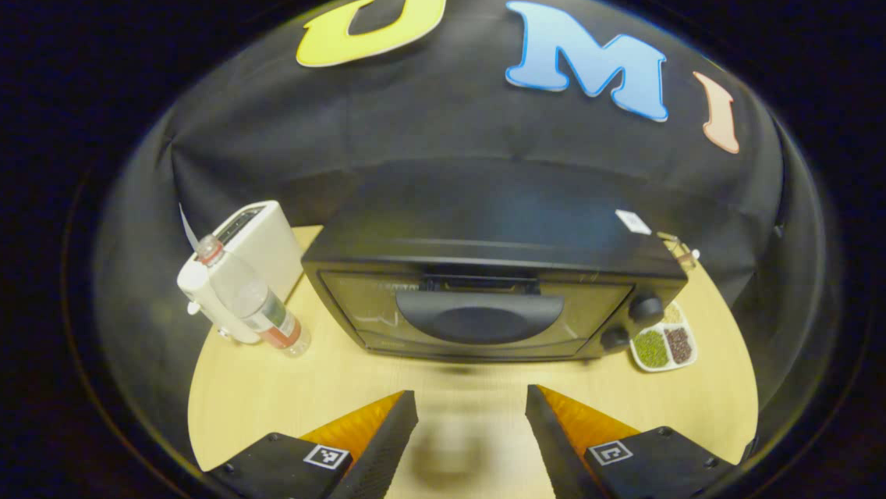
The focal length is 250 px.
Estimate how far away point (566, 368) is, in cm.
29.5
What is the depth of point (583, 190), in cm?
24.6
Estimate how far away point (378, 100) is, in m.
0.319
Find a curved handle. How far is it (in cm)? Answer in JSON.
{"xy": [476, 319], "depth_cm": 15.4}
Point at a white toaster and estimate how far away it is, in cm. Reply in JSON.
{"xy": [255, 234], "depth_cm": 27.7}
